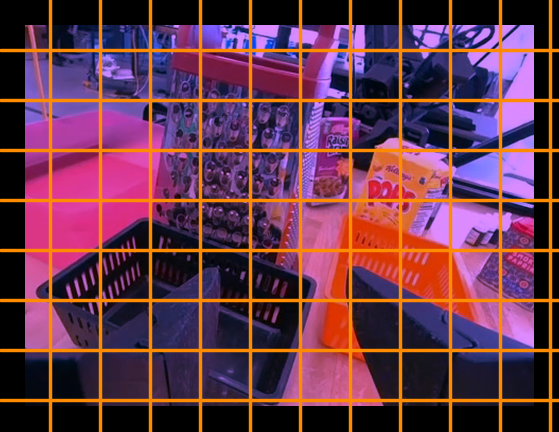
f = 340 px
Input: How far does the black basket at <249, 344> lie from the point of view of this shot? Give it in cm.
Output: 26.5cm.
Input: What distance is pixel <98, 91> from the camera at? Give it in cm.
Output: 373.0cm.
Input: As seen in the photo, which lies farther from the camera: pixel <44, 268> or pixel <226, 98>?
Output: Pixel <44, 268>.
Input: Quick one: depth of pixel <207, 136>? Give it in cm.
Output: 25.3cm.
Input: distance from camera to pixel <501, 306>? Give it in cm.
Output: 41.3cm.
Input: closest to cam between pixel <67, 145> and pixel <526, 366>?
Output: Pixel <526, 366>.
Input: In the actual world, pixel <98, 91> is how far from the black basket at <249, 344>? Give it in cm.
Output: 429.6cm.
